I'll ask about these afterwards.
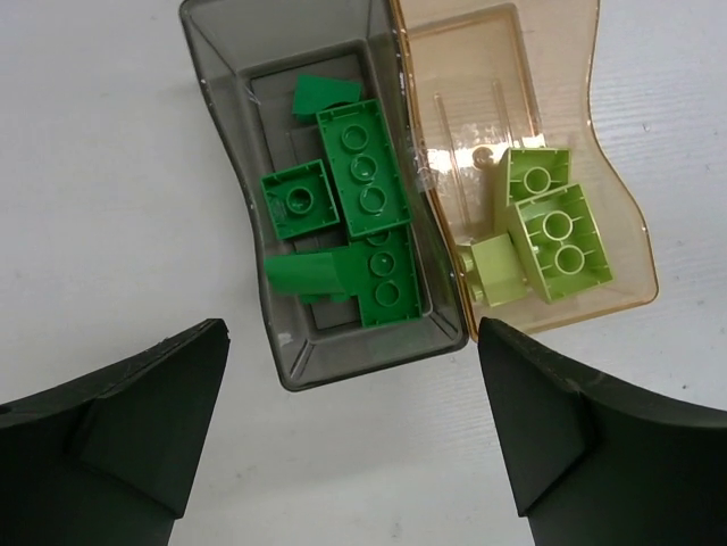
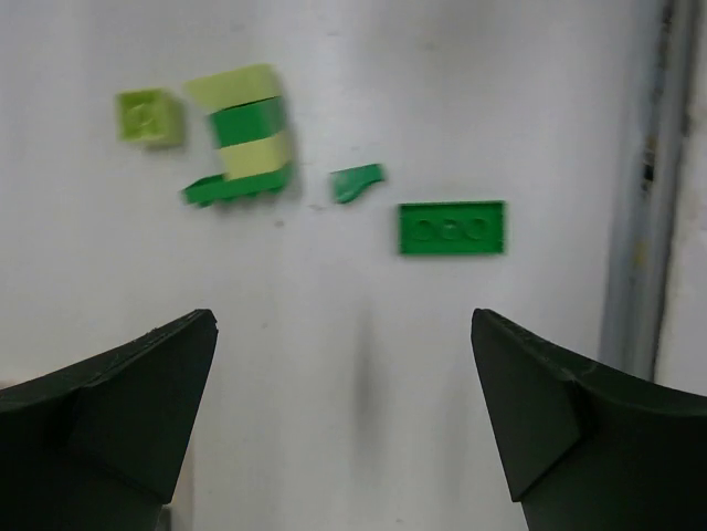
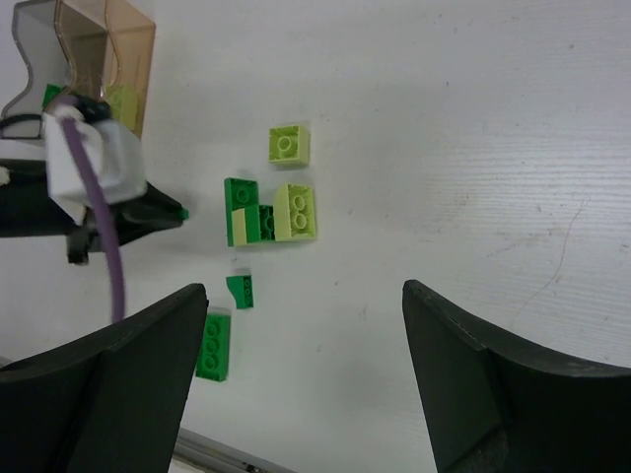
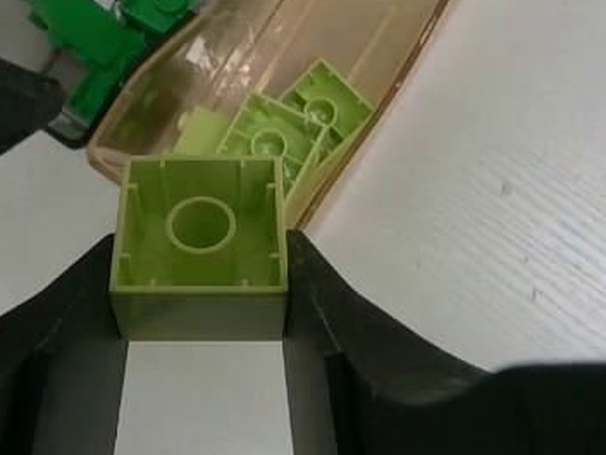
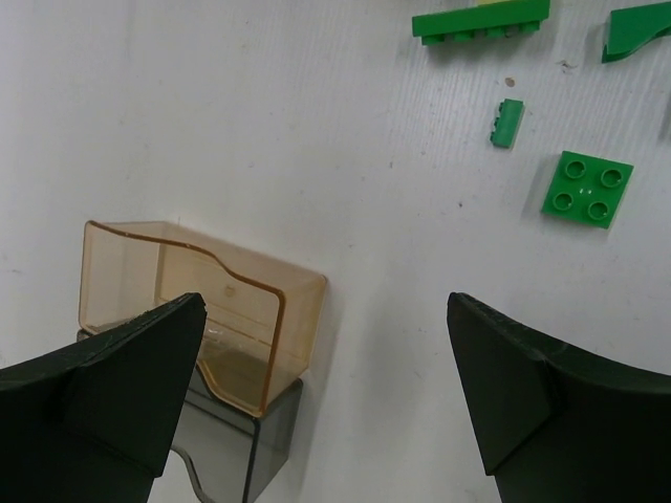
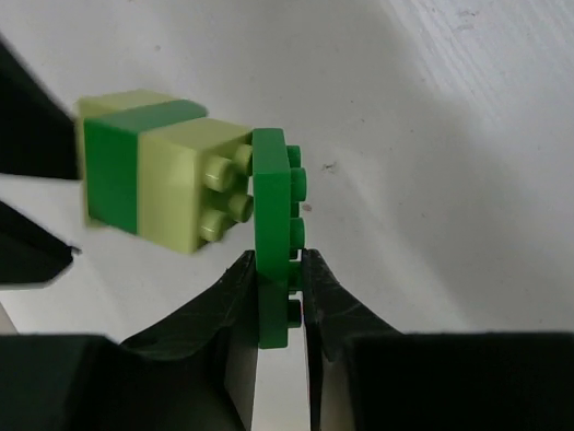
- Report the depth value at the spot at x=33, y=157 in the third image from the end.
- about 30.4 cm
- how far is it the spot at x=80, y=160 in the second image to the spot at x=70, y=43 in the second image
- about 7.9 cm
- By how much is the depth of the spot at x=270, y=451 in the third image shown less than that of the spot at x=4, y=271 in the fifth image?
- 7.2 cm
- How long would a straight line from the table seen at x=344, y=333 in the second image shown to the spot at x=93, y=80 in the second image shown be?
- about 24.6 cm
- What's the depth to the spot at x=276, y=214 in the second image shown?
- about 28.7 cm
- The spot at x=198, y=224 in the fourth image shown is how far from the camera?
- about 13.3 cm
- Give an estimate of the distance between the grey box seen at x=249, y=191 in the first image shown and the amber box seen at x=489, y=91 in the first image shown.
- about 13.7 cm
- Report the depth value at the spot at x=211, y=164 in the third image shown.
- about 40.1 cm
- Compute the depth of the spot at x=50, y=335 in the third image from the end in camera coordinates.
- about 8.7 cm
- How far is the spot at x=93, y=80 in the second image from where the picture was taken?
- about 29.6 cm
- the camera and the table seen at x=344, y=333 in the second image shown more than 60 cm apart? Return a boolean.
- false
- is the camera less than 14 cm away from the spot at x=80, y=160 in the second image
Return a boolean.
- false
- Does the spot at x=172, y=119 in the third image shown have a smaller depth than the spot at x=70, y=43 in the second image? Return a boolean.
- false
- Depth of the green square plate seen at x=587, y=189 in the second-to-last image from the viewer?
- about 19.7 cm
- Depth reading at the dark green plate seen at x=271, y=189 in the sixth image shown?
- about 11.0 cm
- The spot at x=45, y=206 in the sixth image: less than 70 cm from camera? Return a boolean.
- true
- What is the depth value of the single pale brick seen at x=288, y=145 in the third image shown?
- about 35.5 cm
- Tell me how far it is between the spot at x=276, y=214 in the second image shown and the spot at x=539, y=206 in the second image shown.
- about 16.6 cm
